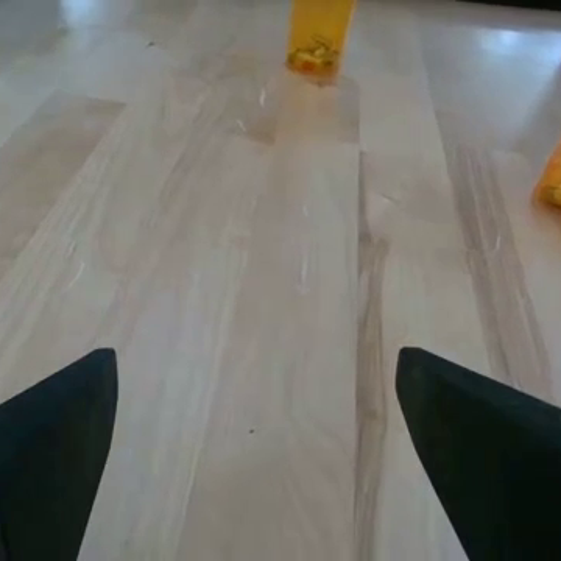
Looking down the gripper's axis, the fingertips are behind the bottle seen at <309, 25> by 11 in.
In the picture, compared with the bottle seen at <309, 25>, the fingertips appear lower.
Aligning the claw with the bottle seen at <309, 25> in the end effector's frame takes 2 in to the right and 4 in up.
